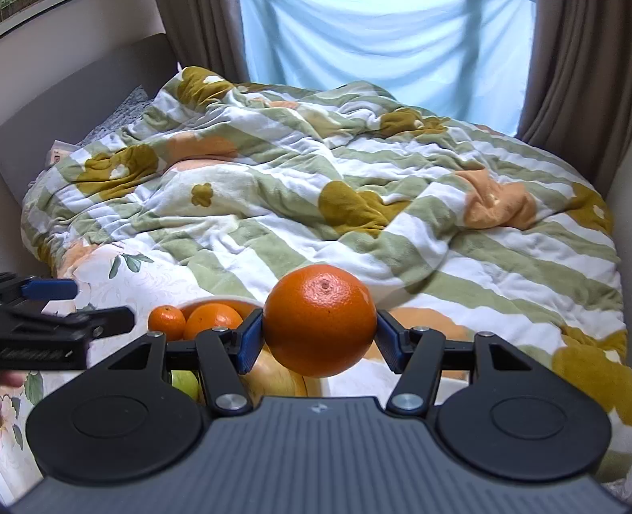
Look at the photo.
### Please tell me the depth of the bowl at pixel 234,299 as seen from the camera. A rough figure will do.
27 cm

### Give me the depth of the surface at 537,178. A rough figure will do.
66 cm

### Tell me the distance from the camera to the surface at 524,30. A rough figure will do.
66 cm

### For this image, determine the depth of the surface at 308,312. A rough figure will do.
11 cm

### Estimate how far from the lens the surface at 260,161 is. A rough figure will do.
77 cm

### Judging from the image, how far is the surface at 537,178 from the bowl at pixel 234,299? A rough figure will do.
84 cm

